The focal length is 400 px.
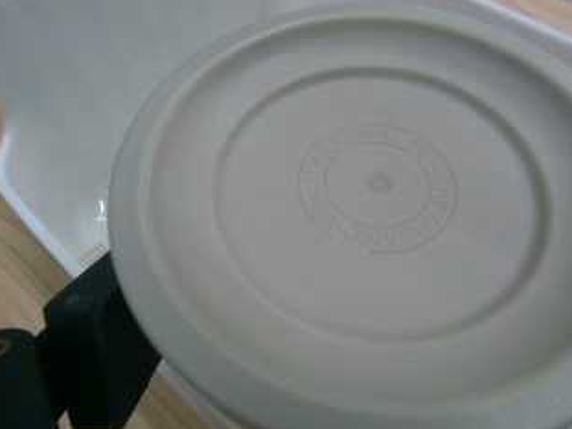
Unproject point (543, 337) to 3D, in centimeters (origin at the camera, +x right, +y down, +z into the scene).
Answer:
(4.0, 1.9, 5.8)

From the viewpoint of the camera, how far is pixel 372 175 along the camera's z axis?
78 mm

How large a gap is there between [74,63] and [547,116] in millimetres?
152

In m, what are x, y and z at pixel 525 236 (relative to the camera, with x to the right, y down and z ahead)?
(0.044, 0.004, 0.070)

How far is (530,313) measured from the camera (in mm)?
61

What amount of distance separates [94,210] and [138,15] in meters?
0.085

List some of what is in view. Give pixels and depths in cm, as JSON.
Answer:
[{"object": "round cream-white plastic lid", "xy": [387, 216], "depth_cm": 7.5}]

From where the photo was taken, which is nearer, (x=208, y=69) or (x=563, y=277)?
(x=563, y=277)

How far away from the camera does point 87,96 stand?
0.528ft

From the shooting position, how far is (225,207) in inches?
3.03

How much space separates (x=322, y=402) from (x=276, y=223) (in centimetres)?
3.3

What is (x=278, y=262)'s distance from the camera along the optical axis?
0.071 metres

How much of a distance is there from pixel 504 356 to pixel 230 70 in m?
0.075

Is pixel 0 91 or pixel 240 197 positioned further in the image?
pixel 0 91

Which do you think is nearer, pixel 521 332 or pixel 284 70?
pixel 521 332

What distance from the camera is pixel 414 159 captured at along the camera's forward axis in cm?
7.9

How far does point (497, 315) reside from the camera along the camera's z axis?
0.205 ft

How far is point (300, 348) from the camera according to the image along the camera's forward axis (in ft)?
0.200
